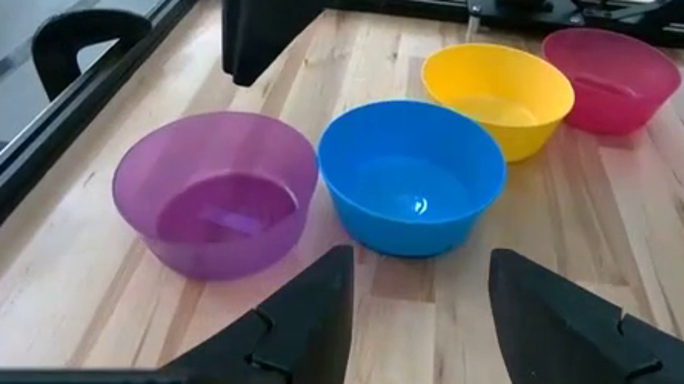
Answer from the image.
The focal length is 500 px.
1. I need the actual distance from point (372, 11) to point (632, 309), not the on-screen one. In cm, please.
About 43.6 cm, straight-line.
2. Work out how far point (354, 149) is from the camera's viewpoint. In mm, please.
Approximately 356 mm.
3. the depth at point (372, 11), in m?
0.588 m or so.
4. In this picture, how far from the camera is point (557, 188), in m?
0.369 m or so.
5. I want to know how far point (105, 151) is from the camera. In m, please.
Approximately 0.397 m.
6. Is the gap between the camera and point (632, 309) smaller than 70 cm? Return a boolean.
True
